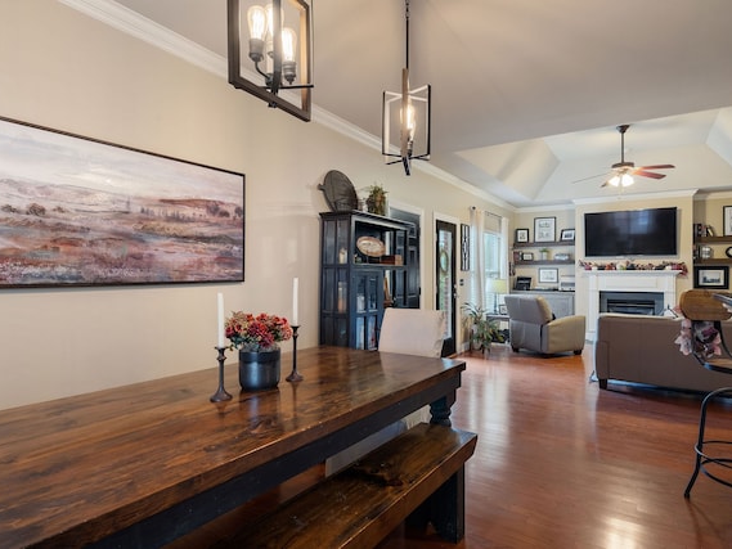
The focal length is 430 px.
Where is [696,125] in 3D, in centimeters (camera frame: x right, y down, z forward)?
(482, -217, 605)

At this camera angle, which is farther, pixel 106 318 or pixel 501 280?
pixel 501 280

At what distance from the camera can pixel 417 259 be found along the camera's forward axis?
5380mm

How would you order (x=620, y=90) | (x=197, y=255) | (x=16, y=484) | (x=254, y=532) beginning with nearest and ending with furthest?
(x=16, y=484) → (x=254, y=532) → (x=197, y=255) → (x=620, y=90)

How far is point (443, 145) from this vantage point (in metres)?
4.61

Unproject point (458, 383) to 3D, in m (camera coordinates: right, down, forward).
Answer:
(0.50, 0.59, 2.28)

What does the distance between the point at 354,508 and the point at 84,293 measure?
1771 mm

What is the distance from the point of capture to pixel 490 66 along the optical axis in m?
2.95

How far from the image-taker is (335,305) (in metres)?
3.66

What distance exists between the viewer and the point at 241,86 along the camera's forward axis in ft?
4.64

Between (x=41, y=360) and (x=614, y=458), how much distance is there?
11.3ft

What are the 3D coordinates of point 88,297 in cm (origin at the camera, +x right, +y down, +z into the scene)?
(-145, 12, 228)

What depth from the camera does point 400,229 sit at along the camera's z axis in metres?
4.40

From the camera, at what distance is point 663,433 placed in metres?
3.25

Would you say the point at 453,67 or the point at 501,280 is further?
the point at 501,280

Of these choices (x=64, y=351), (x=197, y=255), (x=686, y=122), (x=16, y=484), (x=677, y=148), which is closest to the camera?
(x=16, y=484)

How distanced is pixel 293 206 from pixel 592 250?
6.71m

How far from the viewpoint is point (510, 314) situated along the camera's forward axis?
22.3 ft

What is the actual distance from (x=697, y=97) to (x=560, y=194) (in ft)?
16.5

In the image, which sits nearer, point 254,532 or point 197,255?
point 254,532

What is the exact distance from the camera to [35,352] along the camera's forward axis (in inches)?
82.9

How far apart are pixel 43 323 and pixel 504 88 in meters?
3.33

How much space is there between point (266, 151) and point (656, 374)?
169 inches
